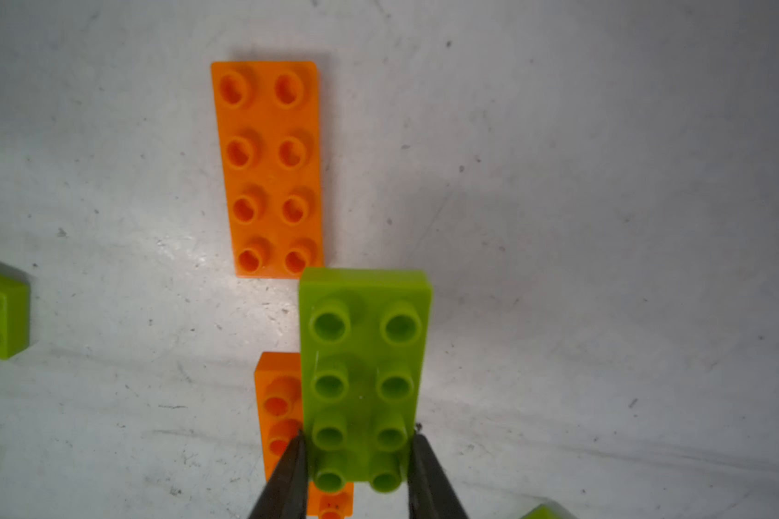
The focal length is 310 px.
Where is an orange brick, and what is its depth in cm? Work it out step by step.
Location: (265, 93)
Edges: (223, 171), (320, 168)
Span in the image = √((320 - 223)² + (171 - 168)²) = 97 px
True span ≈ 3.1 cm
Depth = focal length × true span / span in the image = 310 × 3.1 / 97 = 9.9 cm
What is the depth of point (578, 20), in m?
0.094
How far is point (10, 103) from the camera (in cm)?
10.5
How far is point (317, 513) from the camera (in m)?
0.110
